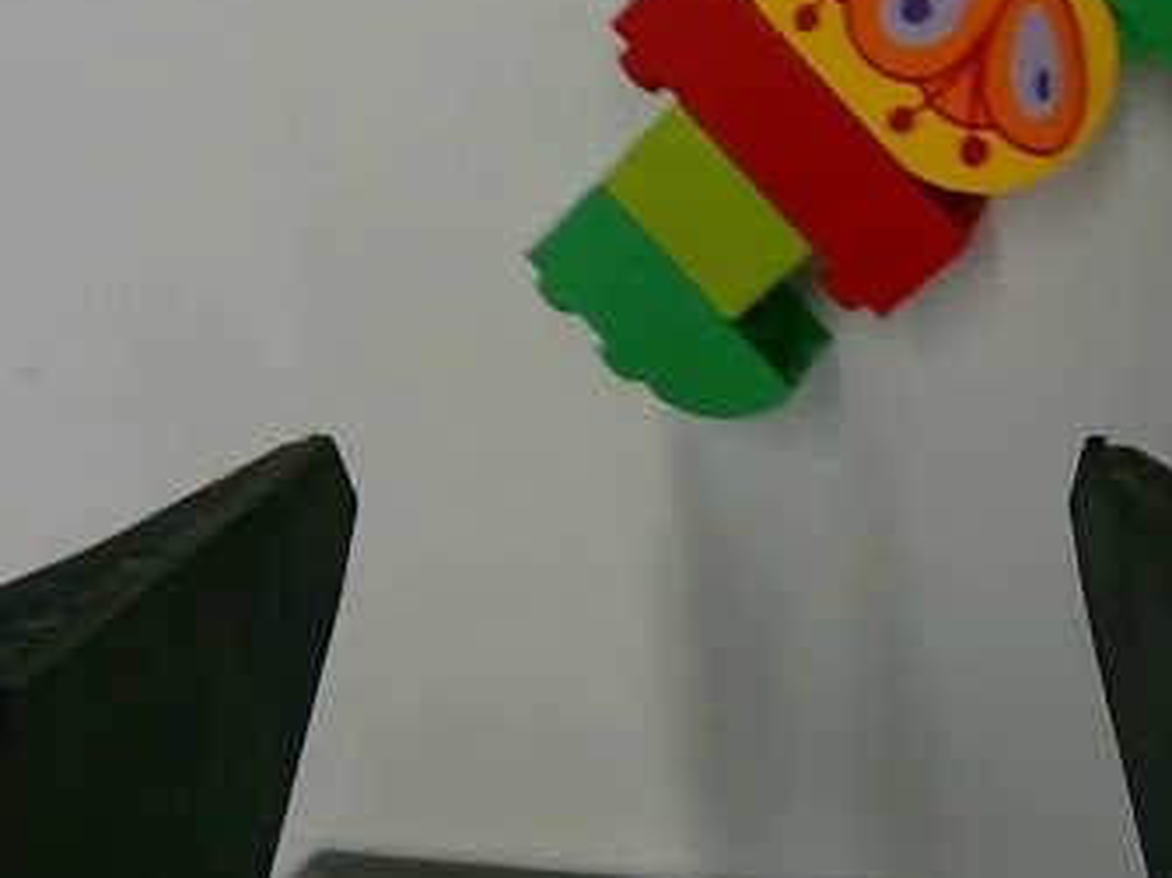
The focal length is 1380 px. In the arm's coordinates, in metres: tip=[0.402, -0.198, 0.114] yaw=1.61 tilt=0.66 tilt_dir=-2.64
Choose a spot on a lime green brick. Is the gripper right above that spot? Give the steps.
Lime green brick: at (690, 197)
Where the gripper would land: (877, 303)
Gap right in the image ~ -0.030 m
Gap up in the image ~ 0.015 m
Image right, in the arm's axes = (cos(yaw), sin(yaw)) = (cos(1.61), sin(1.61)) = (-0.039, 0.999)
Image up, in the arm's axes = (-sin(yaw), cos(yaw)) = (-0.999, -0.039)
Move = gap right * image right + gap up * image up = -0.030 * (-0.039, 0.999) + 0.015 * (-0.999, -0.039) = (-0.014, -0.031) m
Target = tip + move = (0.402, -0.198) + (-0.014, -0.031) = (0.388, -0.229) m
Length of the move = sqrt((-0.014)**2 + (-0.031)**2) = 0.034 m
Lined up (within 0.02 m)? 0.034 >= 0.02, so no
